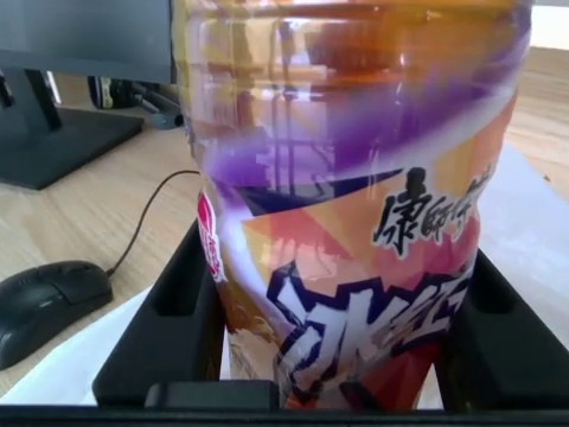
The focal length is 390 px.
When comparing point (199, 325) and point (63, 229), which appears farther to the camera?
point (63, 229)

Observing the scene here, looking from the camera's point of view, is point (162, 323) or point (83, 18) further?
point (83, 18)

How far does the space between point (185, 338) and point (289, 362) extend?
0.85 inches

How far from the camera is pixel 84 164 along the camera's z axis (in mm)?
402

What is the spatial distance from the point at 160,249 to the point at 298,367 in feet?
0.740

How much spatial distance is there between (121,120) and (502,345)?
485 millimetres

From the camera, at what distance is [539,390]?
0.204 feet

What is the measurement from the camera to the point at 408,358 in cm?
8.0

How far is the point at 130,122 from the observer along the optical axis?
467mm

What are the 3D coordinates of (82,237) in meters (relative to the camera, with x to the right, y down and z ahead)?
(-0.154, 0.019, 0.299)

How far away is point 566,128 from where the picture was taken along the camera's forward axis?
248 mm

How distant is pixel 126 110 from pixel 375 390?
1.716ft

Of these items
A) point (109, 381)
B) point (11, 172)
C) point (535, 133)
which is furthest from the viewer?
point (11, 172)

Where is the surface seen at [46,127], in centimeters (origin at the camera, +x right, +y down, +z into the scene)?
(-26.9, -9.8, 44.3)

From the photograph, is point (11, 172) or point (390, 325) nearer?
point (390, 325)

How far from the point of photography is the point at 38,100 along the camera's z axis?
43.3 cm

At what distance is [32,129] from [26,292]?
0.303m

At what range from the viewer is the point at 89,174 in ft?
1.266

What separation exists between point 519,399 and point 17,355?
0.232 meters

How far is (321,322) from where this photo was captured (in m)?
0.071

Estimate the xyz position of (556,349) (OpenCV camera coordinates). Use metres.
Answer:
(0.050, 0.025, 0.069)

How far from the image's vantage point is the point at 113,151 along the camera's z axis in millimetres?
429

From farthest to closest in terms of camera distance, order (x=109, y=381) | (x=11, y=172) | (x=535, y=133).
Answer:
(x=11, y=172)
(x=535, y=133)
(x=109, y=381)
